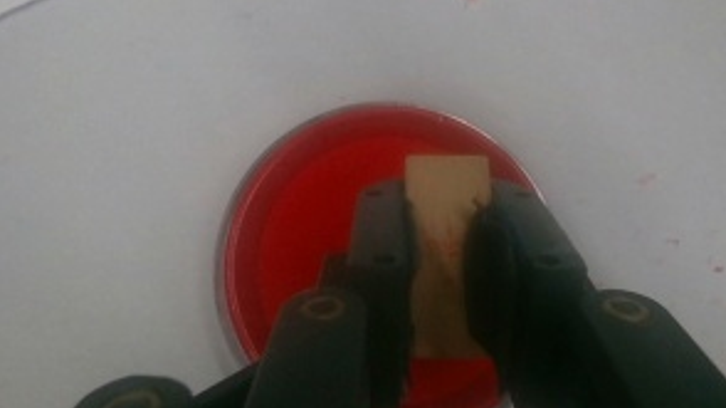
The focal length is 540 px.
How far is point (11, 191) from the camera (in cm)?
12.9
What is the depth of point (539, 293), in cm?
7.5
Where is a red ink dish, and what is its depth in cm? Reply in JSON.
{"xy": [344, 152], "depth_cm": 12.8}
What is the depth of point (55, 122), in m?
0.14
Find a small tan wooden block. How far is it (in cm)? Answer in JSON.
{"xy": [445, 179], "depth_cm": 9.6}
